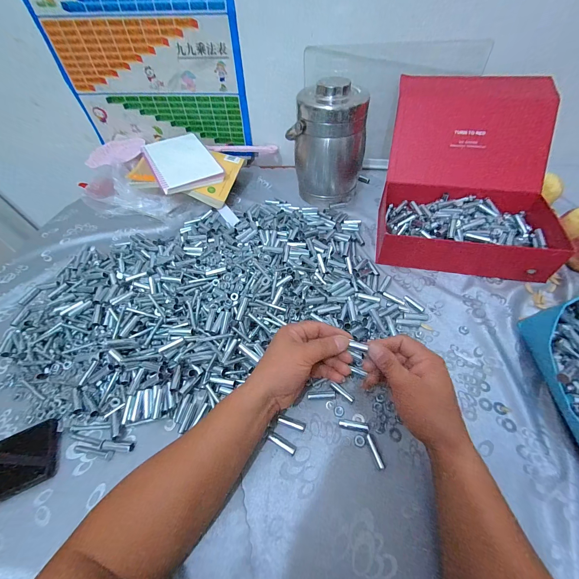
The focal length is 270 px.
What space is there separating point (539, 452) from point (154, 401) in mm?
505

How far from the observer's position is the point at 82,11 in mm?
587

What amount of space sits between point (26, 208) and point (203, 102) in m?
0.927

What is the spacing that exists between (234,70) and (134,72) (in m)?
0.251

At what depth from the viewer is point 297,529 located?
0.300 meters

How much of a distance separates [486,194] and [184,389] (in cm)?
68.1

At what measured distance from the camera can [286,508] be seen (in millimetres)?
312

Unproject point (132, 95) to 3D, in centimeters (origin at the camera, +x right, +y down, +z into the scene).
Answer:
(-41.5, -51.2, 70.6)

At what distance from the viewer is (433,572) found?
0.273 metres

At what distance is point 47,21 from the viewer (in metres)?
0.600

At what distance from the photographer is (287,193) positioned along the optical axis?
70.9cm

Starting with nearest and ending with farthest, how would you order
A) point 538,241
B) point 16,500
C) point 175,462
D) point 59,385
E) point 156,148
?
point 175,462 < point 16,500 < point 59,385 < point 538,241 < point 156,148

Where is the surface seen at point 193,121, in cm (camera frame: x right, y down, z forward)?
(-26.6, -46.9, 74.3)

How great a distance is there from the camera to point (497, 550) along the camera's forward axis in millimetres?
228

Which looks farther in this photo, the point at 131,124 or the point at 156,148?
the point at 131,124

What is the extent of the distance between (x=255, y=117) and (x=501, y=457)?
860 mm

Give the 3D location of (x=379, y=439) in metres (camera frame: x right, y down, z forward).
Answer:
(0.118, 0.196, 0.350)

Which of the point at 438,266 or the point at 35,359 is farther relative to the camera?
the point at 438,266

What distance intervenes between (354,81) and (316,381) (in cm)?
70.5

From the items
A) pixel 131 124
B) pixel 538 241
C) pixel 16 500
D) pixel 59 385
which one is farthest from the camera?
pixel 131 124

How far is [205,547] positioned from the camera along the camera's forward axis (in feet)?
0.969

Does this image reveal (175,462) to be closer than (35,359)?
Yes

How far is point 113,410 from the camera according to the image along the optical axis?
38.3 cm
